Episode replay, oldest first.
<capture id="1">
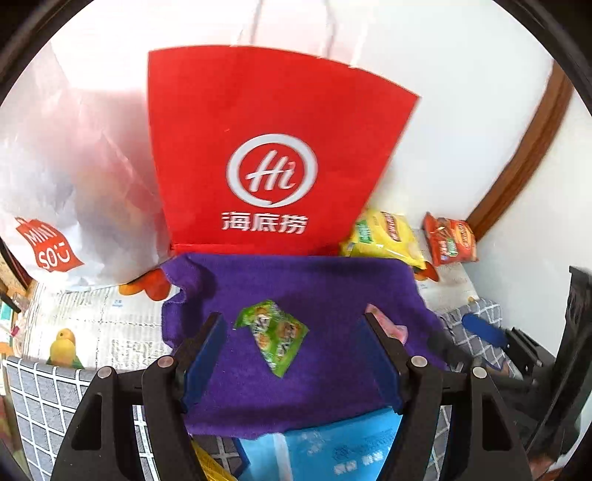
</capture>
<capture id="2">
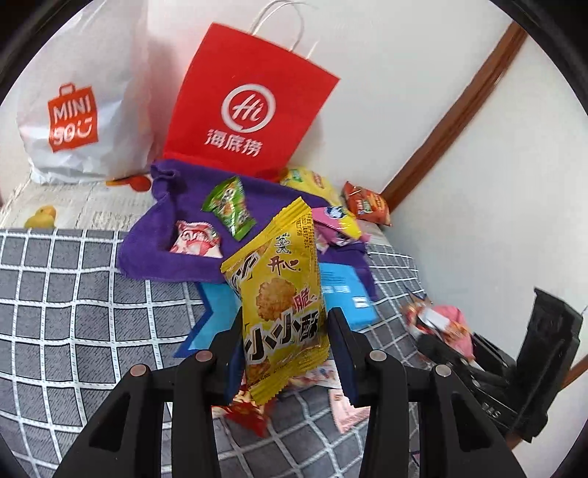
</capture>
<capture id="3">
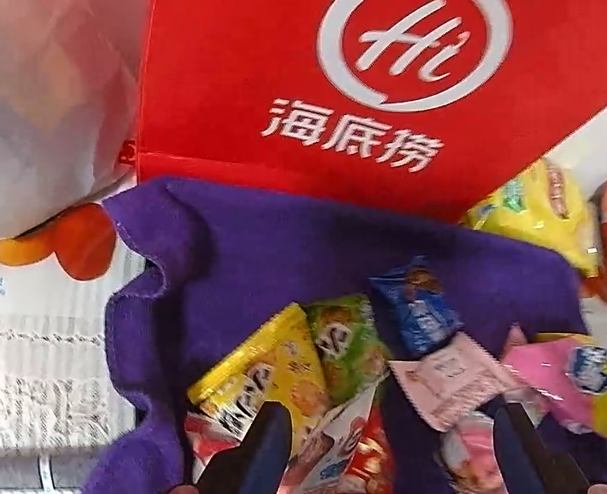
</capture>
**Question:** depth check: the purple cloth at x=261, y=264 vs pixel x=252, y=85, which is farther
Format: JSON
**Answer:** {"answer": "purple cloth at x=261, y=264"}

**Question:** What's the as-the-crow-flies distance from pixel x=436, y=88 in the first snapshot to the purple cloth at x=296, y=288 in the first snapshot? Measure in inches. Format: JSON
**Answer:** {"answer_in": 14.7}

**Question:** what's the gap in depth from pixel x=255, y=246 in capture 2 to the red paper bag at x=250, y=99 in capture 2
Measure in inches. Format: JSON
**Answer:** {"answer_in": 7.0}

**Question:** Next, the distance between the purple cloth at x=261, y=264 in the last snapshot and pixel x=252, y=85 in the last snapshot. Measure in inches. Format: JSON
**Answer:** {"answer_in": 4.5}

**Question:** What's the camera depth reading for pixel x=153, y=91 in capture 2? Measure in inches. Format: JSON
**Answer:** {"answer_in": 10.7}

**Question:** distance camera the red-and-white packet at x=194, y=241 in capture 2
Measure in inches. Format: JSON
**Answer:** {"answer_in": 9.7}

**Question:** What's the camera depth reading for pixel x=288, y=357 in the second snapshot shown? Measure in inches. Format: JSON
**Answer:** {"answer_in": 3.8}

